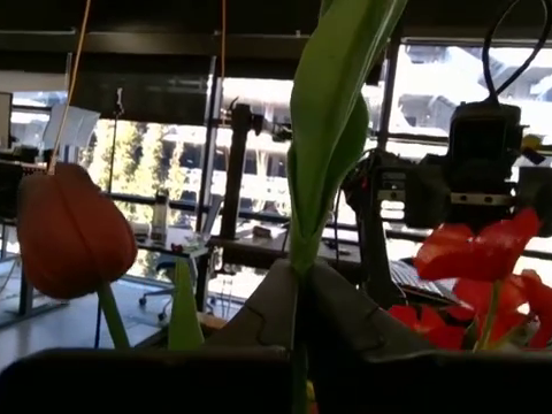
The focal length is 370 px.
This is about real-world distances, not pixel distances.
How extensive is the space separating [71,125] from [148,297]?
5.493ft

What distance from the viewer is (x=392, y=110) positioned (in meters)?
3.114

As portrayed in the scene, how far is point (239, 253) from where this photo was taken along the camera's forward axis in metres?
1.011

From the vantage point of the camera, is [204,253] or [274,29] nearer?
[204,253]

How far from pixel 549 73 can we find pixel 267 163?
227.0 centimetres

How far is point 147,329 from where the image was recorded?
2603 millimetres

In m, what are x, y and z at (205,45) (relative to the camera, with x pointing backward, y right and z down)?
(-3.243, -0.620, -1.411)

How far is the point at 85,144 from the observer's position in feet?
11.100

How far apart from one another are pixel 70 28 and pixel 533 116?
4053 mm

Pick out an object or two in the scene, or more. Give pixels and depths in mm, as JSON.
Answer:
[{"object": "flower stem", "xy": [327, 127], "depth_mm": 95}]

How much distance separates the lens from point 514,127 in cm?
33.2

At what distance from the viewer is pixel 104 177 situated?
3574 mm

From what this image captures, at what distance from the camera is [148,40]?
3332 millimetres

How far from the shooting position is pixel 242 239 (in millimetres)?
1085

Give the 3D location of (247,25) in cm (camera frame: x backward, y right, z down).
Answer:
(-315.9, -24.1, -153.7)

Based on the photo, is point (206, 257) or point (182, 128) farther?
point (182, 128)

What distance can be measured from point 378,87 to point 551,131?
52.72 inches

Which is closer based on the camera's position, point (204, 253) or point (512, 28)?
point (204, 253)
